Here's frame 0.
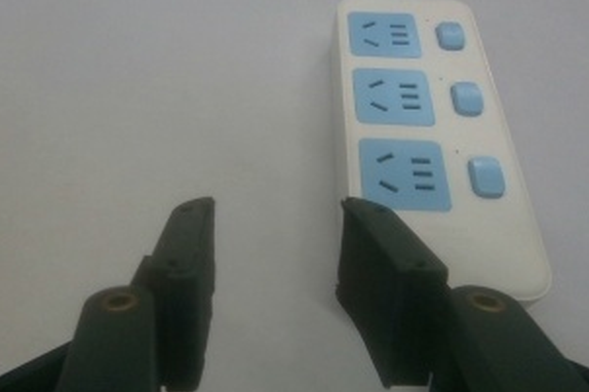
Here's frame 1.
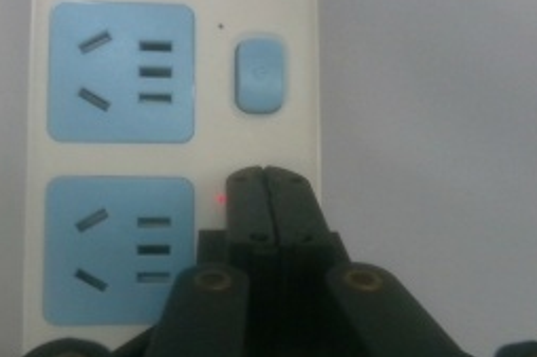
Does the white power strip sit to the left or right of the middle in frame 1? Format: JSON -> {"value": "left"}
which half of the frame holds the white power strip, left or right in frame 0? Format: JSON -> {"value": "right"}
